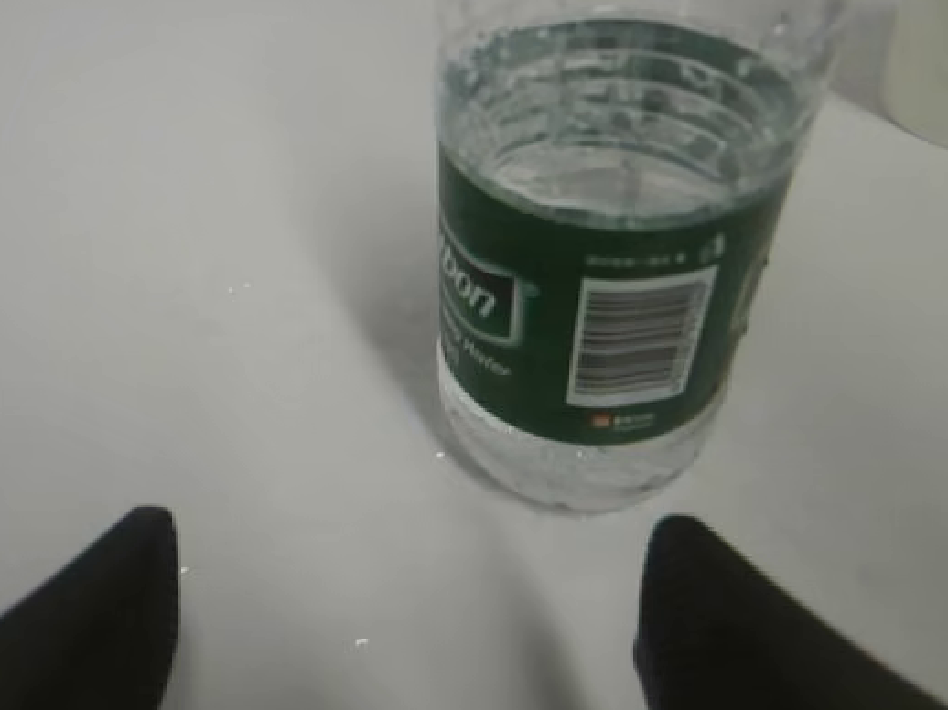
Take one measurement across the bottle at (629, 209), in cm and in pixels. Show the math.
Actual span ≈ 5.1 cm
Edge pixels: (440, 209), (780, 209)
Span in pixels = 780 - 440 = 340 px
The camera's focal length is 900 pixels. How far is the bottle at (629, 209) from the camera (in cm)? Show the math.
Distance = focal length * actual span / span in pixels = 900 * 5.1 / 340 = 13.5 cm
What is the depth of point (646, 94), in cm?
11.6
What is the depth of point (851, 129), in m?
0.27
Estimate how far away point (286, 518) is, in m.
0.18
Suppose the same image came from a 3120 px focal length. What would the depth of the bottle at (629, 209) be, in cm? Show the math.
Distance = focal length * actual span / span in pixels = 3120 * 5.1 / 340 = 46.8 cm
